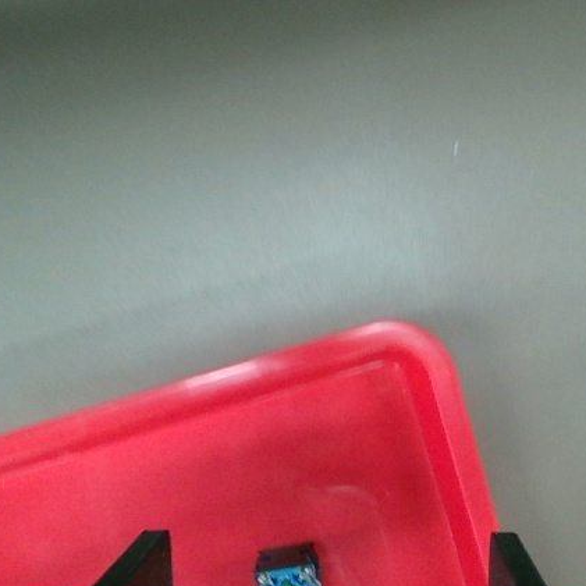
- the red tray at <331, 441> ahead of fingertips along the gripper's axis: 14.6 centimetres.
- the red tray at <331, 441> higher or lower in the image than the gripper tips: Higher.
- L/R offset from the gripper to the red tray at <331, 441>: Left: 1.0 centimetres.
